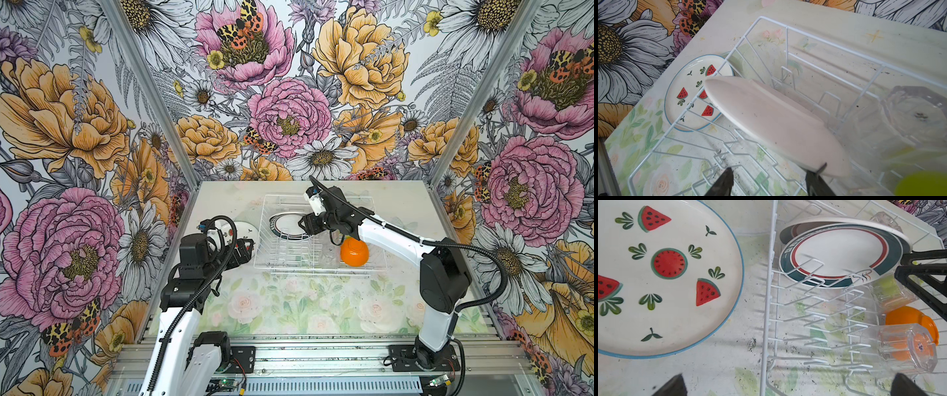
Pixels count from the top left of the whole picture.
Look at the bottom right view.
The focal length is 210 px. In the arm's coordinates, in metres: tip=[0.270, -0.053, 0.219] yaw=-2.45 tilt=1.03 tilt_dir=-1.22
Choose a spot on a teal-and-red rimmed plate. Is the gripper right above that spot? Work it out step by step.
Teal-and-red rimmed plate: pixel (841, 254)
Going straight down, the gripper lands at: (704, 387)
Error right in the picture ≈ 0.150 m
Error up in the picture ≈ 0.163 m
Picture right, in the arm's axes = (cos(yaw), sin(yaw)) = (cos(-2.45), sin(-2.45)) = (-0.770, -0.638)
Picture up, in the arm's axes = (-sin(yaw), cos(yaw)) = (0.638, -0.770)
Move = error right · picture right + error up · picture up = 0.150 · (-0.770, -0.638) + 0.163 · (0.638, -0.770) = (-0.012, -0.221) m
Goal = tip + move = (0.270, -0.053) + (-0.012, -0.221) = (0.258, -0.274) m
Length of the move = √((-0.012)² + (-0.221)²) = 0.221 m
Lined up (within 0.02 m)? 0.221 ≥ 0.02, so no
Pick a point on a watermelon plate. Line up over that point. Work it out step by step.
Watermelon plate: pixel (636, 270)
Going straight down, the gripper lands at: (704, 387)
Error right in the picture ≈ -0.099 m
Error up in the picture ≈ 0.116 m
Picture right, in the arm's axes = (cos(yaw), sin(yaw)) = (cos(-2.45), sin(-2.45)) = (-0.770, -0.638)
Picture up, in the arm's axes = (-sin(yaw), cos(yaw)) = (0.638, -0.770)
Move = error right · picture right + error up · picture up = -0.099 · (-0.770, -0.638) + 0.116 · (0.638, -0.770) = (0.150, -0.026) m
Goal = tip + move = (0.270, -0.053) + (0.150, -0.026) = (0.420, -0.079) m
Length of the move = √(0.150² + (-0.026)²) = 0.152 m
Lined up already (within 0.02 m)? 0.152 ≥ 0.02, so no
